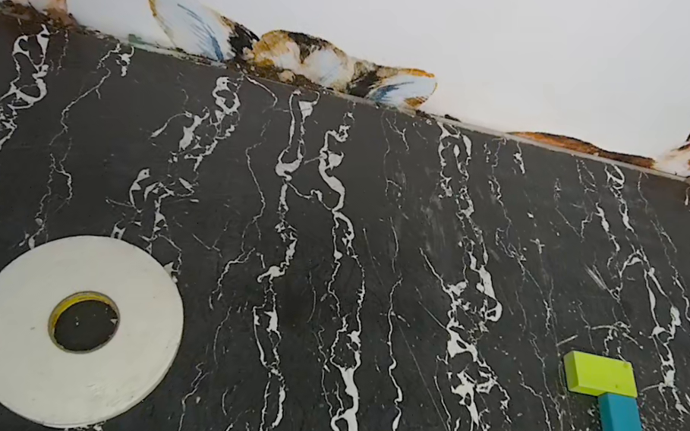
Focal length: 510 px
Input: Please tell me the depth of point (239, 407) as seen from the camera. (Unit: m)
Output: 0.349 meters
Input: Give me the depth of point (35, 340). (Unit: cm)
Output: 33.4 centimeters
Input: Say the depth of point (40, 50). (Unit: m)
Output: 0.464 meters
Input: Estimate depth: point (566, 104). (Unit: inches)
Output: 22.1 inches
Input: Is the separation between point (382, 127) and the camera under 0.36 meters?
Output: Nope
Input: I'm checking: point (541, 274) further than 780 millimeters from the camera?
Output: Nope
